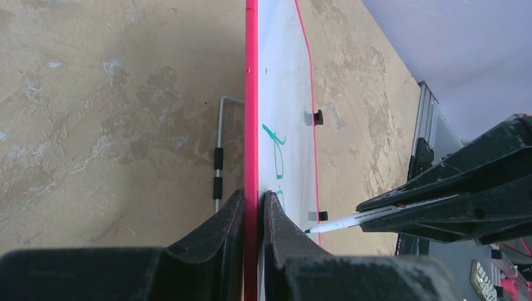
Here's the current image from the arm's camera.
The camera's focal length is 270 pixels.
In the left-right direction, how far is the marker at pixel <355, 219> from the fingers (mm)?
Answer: Right: 79 mm.
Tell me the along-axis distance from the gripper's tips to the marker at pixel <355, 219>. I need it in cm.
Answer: Approx. 2.6 cm.
